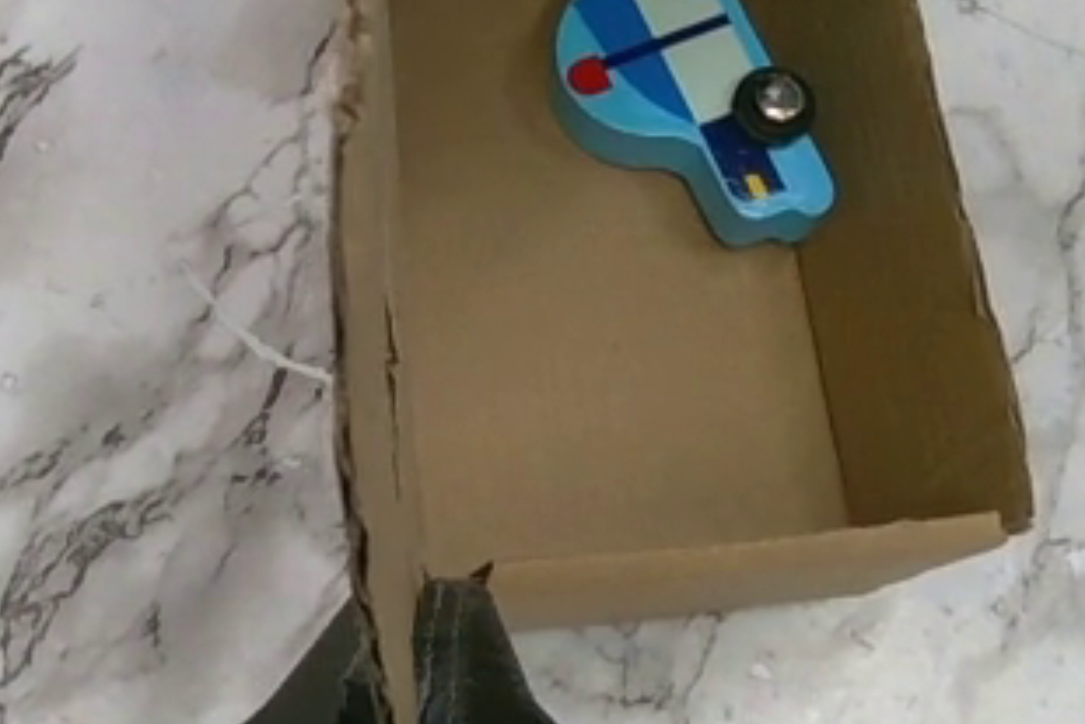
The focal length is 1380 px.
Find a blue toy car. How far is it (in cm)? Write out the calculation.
Position in the image: (666, 82)
Endpoints: (572, 133), (754, 36)
Size in the image = sqrt((754 - 572)^2 + (133 - 36)^2) = 206 px
True size: about 4.2 cm
Depth = focal length * true size / size in the image = 1380 * 4.2 / 206 = 28.1 cm
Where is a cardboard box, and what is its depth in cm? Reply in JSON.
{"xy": [628, 414], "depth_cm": 26.9}
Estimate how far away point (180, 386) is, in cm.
26.1
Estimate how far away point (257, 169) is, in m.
0.274
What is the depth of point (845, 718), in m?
0.271
